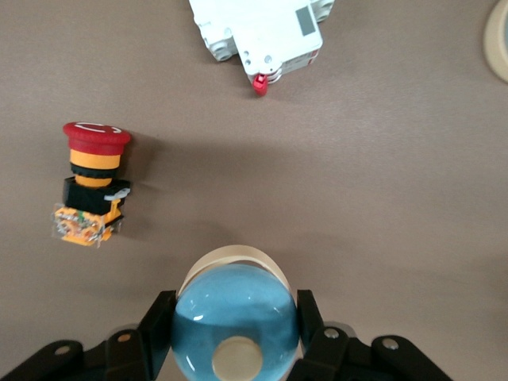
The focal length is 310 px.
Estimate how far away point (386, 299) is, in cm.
22.2
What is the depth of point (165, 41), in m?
0.200
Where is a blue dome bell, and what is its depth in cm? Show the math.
Pixel: (235, 293)
Edge pixels: (174, 312), (296, 312)
Size in pixels = 296 - 174 = 122 px
Actual size ≈ 5.3 cm
Depth = focal length × actual size / size in pixels = 310 × 5.3 / 122 = 13.5 cm
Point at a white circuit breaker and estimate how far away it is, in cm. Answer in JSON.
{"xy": [262, 31], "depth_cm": 16.3}
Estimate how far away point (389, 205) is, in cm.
21.0
